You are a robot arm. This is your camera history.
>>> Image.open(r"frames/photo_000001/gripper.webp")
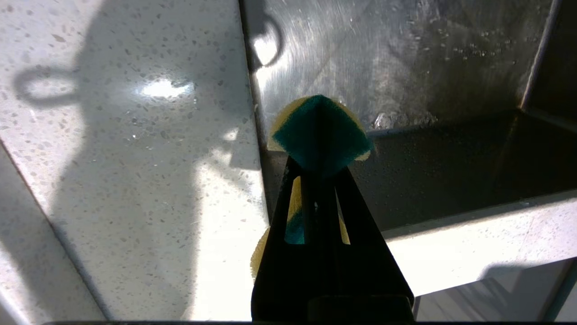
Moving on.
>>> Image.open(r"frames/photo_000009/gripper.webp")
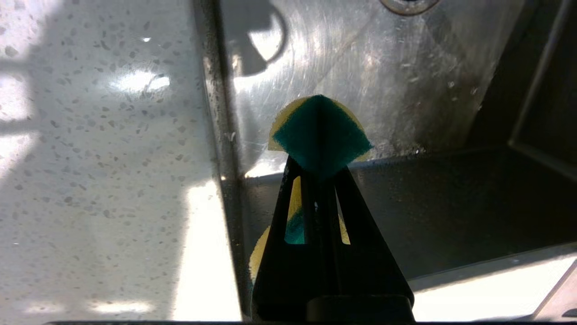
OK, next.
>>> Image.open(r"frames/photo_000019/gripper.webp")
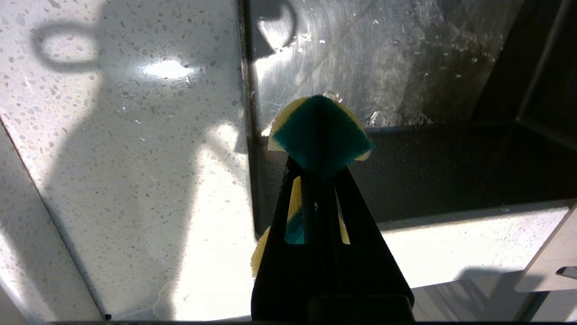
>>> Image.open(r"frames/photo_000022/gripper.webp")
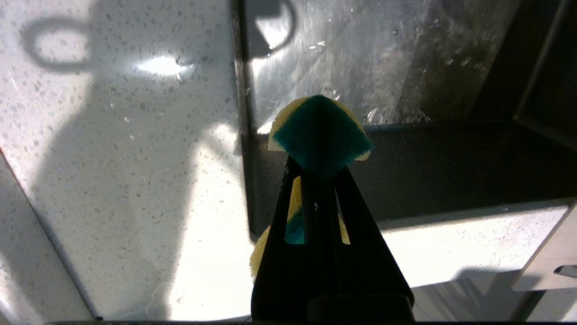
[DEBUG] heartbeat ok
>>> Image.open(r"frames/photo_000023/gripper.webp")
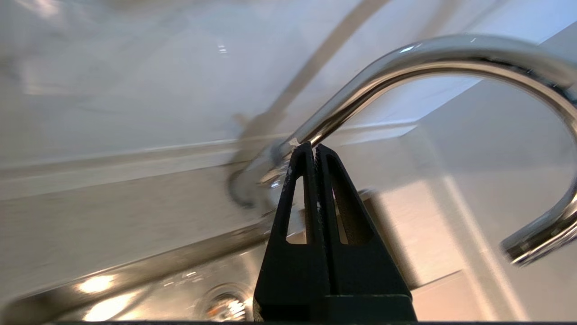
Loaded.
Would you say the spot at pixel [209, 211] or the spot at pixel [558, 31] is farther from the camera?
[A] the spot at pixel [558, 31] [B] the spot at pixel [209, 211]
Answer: [A]
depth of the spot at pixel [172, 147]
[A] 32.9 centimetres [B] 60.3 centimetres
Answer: [A]
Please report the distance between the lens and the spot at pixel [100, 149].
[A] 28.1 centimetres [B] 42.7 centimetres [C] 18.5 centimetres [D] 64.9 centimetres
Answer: [A]
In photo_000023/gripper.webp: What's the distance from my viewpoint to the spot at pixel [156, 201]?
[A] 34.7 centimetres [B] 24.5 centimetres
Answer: [A]
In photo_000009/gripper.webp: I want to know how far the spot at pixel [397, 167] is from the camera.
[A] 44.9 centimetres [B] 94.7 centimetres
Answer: [A]
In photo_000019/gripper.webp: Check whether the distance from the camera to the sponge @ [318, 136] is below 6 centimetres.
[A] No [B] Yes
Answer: [A]
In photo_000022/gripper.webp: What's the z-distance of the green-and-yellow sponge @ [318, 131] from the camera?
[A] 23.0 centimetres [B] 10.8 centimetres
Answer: [B]
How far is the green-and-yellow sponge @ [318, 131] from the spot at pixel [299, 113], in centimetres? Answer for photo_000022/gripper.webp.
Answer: 1.0 centimetres
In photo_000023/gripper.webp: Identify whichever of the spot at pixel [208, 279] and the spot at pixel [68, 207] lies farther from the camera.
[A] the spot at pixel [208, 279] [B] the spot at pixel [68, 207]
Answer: [A]
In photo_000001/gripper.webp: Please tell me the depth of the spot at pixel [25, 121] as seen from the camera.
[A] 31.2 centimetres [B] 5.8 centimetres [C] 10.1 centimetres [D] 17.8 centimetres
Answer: [D]
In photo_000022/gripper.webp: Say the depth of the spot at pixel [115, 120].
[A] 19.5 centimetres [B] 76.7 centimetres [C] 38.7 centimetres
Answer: [A]
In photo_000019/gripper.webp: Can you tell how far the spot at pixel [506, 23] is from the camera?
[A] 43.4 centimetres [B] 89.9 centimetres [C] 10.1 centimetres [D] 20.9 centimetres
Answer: [A]
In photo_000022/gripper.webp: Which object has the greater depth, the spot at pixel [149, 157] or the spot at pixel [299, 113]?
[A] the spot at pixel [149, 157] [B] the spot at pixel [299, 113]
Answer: [A]
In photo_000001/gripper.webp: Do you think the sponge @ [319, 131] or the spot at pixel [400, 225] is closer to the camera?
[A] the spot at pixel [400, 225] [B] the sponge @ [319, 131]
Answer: [B]
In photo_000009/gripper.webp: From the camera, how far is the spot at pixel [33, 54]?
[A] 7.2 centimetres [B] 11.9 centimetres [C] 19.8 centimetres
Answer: [B]
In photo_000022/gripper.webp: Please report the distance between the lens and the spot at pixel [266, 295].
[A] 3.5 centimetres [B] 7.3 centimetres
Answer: [B]
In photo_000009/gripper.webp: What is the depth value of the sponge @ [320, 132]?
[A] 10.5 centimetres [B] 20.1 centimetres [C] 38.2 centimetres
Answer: [A]
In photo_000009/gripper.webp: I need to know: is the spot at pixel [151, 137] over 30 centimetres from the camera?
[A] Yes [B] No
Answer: [B]
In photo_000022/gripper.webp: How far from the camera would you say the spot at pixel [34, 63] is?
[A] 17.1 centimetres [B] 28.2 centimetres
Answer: [A]
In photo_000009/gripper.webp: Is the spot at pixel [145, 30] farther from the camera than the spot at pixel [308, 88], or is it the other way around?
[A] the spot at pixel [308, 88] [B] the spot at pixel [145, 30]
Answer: [A]
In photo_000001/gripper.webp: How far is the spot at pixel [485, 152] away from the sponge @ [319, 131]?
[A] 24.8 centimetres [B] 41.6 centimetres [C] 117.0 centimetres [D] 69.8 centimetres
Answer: [B]
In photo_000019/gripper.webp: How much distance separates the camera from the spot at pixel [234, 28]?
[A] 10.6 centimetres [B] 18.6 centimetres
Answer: [B]
